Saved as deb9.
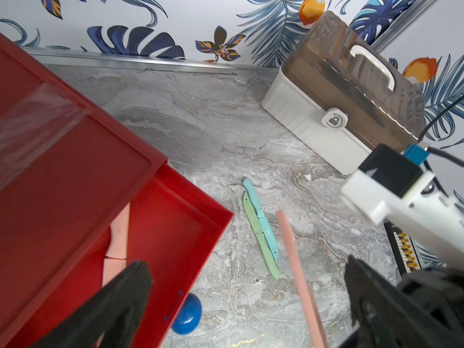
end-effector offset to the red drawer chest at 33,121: Left: 18.6 cm, up: 2.8 cm, forward: 11.2 cm
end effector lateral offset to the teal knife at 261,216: Right: 2.6 cm
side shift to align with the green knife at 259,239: Right: 2.1 cm
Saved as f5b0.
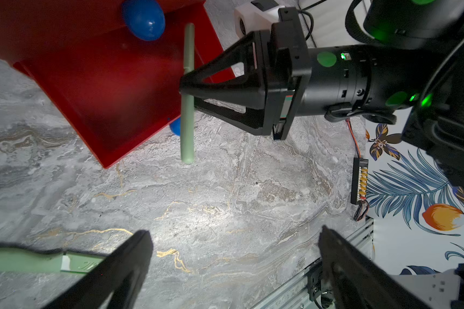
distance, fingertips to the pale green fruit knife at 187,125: 11.7 cm
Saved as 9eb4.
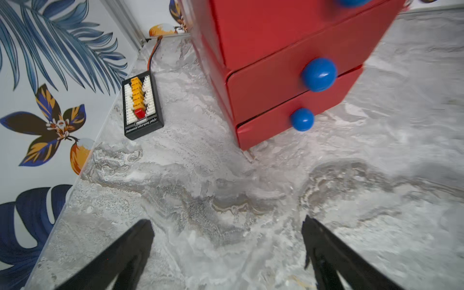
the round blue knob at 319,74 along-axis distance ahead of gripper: 10.3 cm
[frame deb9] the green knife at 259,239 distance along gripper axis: 25.5 cm
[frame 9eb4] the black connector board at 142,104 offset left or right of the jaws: Left: 16.9 cm
